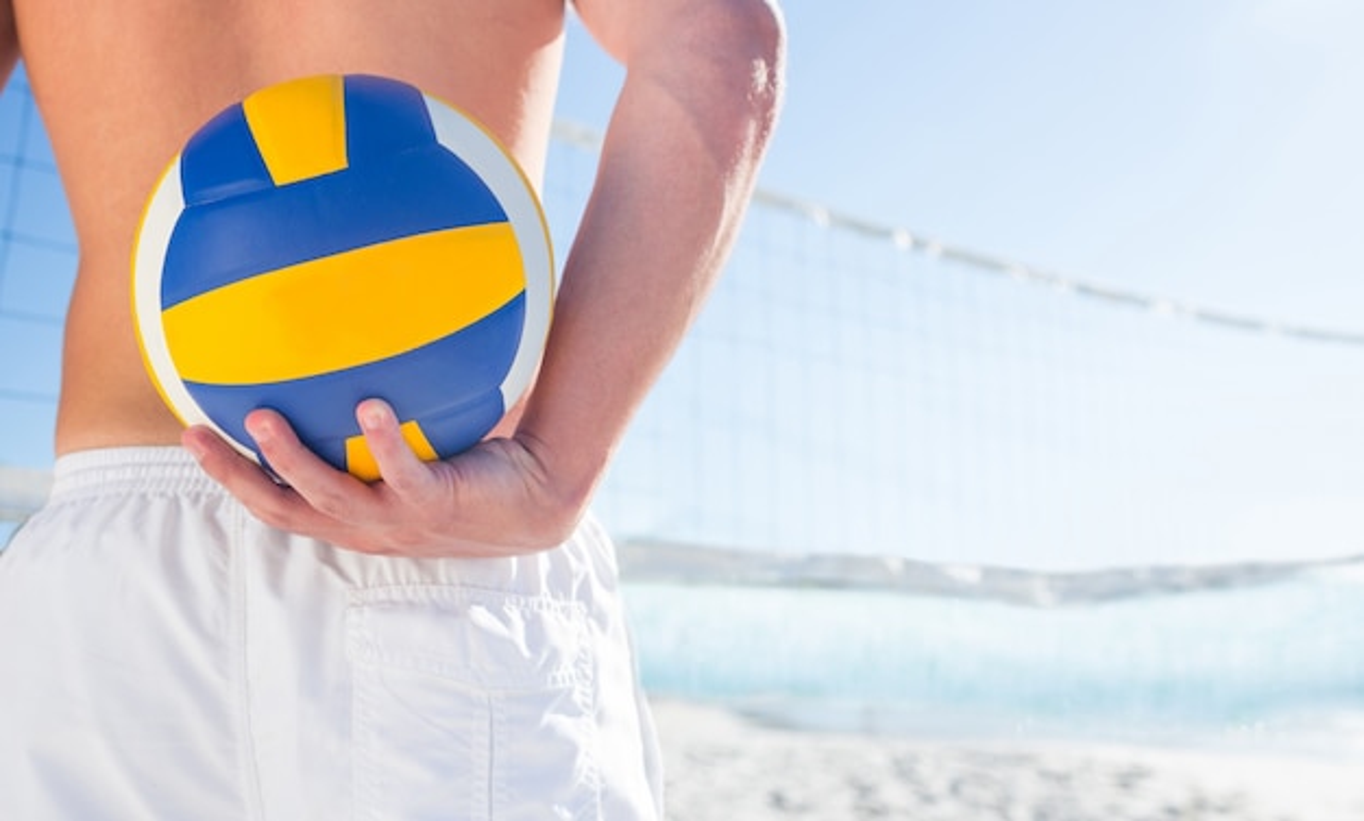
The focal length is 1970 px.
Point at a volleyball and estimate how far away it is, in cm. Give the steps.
Pixel: (343, 271)
Edges: (134, 253), (552, 284)
Size in the image = √((552 - 134)² + (284 - 253)²) = 419 px
Actual size ≈ 21.0 cm
Depth = focal length · actual size / size in the image = 1970 · 21.0 / 419 = 98.7 cm
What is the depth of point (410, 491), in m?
0.952
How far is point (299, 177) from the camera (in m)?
0.980
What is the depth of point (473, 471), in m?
0.973
